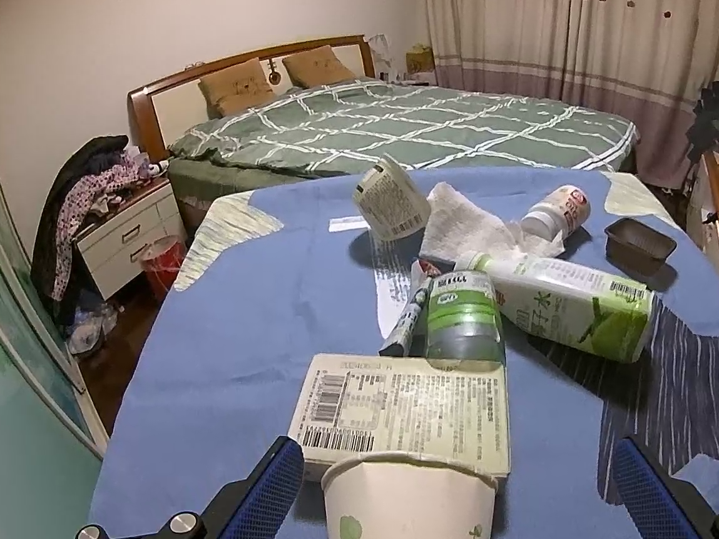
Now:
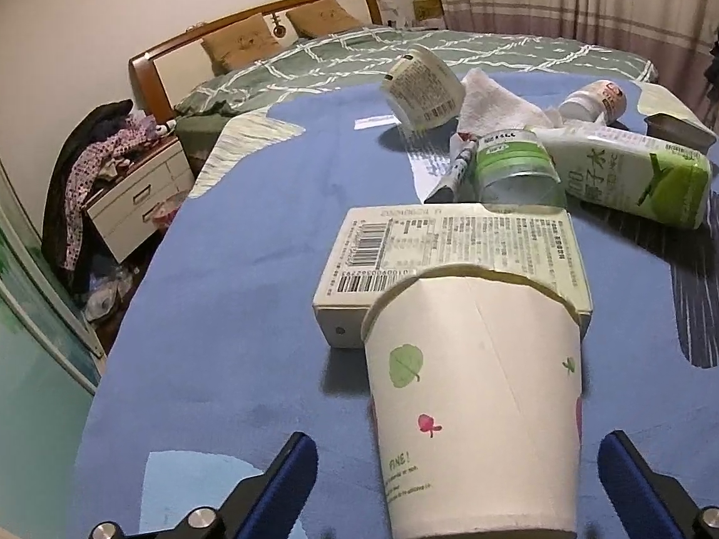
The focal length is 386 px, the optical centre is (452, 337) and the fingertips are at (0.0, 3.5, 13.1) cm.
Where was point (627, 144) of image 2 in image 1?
[573, 285]
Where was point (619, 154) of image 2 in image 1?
[563, 297]
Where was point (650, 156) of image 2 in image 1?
[592, 300]
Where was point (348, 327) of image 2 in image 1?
[312, 472]
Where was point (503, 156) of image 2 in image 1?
[451, 309]
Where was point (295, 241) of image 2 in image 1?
[269, 366]
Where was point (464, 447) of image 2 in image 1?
out of view
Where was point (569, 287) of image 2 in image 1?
[491, 452]
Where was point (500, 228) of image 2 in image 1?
[440, 389]
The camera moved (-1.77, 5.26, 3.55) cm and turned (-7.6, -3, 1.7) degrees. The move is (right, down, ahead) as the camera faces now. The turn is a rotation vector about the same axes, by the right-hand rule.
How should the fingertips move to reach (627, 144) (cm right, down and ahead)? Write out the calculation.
In image 1: (573, 285)
Lens distortion: too large to triangulate
Estimated depth ~ 20.3 cm
Right of the camera ~ 11.0 cm
Down from the camera ~ -12.2 cm
Offset = (right, down, depth) - fingertips = (11.0, -12.2, 20.3) - (0.0, 3.5, 13.1) = (11.0, -15.7, 7.2) cm
Between the fingers? no
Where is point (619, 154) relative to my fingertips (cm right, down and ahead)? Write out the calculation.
In image 1: (563, 297)
Lens distortion: too large to triangulate
Estimated depth ~ 20.5 cm
Right of the camera ~ 10.4 cm
Down from the camera ~ -11.4 cm
Offset = (right, down, depth) - fingertips = (10.4, -11.4, 20.5) - (0.0, 3.5, 13.1) = (10.4, -14.9, 7.4) cm
Between the fingers? no
